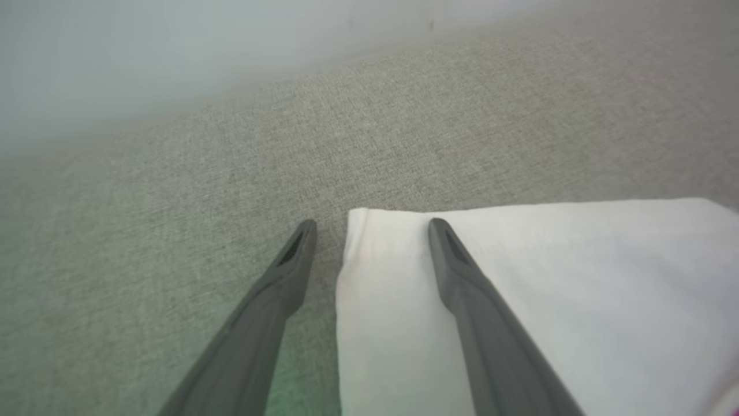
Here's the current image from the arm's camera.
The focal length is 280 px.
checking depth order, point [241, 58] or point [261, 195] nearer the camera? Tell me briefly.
That's point [261, 195].

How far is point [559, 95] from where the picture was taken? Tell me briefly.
I'd estimate 138 millimetres.

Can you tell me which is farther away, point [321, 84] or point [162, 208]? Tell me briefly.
That would be point [321, 84].

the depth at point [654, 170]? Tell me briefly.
Somewhere near 116 millimetres.

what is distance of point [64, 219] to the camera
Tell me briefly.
About 109 millimetres from the camera.

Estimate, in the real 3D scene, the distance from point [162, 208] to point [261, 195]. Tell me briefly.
39 millimetres or so.

